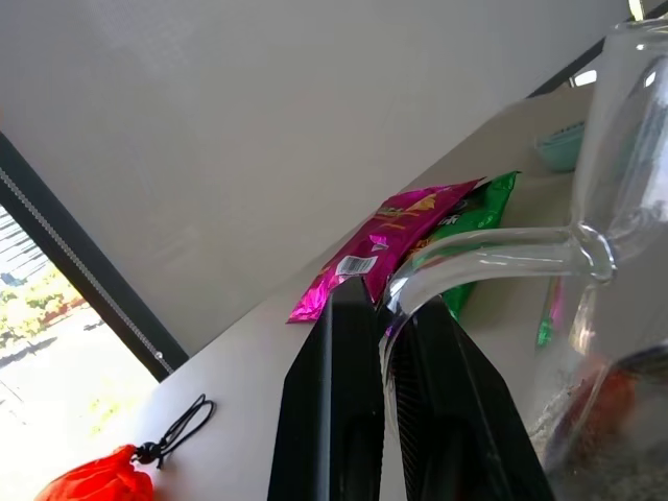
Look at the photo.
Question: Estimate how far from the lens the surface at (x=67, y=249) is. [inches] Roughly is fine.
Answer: 22

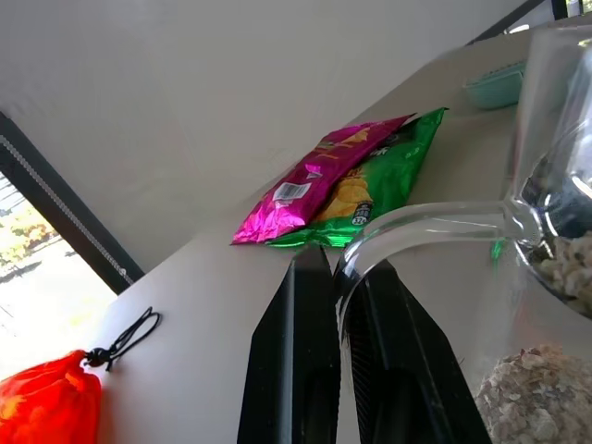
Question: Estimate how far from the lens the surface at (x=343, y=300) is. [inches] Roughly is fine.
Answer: 3

